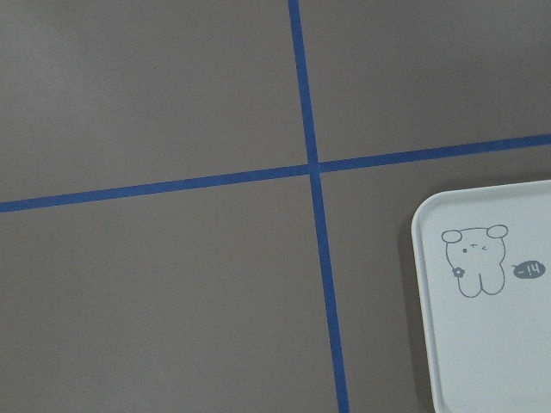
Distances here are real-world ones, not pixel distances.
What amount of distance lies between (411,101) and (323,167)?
4.13 inches

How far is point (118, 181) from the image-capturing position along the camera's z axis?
0.393 meters

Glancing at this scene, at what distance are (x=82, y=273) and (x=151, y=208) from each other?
0.093 m

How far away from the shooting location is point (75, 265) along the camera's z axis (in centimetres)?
39.2

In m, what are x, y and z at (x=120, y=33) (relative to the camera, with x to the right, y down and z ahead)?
(-0.156, -0.175, 0.400)

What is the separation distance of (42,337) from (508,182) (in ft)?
1.539

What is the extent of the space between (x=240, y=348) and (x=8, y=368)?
0.232 m

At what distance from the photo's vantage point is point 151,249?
388mm

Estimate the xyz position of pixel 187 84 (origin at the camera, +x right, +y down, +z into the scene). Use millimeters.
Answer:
(-87, -122, 394)

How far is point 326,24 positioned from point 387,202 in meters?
0.183

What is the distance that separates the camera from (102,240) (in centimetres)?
39.1

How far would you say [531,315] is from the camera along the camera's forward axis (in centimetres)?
36.3

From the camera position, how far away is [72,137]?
1.305 ft

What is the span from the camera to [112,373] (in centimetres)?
38.4

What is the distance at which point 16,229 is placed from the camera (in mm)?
397

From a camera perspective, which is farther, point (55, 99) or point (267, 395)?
point (55, 99)

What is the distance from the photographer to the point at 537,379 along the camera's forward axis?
0.359 metres

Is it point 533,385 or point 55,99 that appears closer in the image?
point 533,385

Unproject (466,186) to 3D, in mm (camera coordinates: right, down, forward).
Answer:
(177, -21, 373)

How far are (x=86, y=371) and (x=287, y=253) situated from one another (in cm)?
22.6
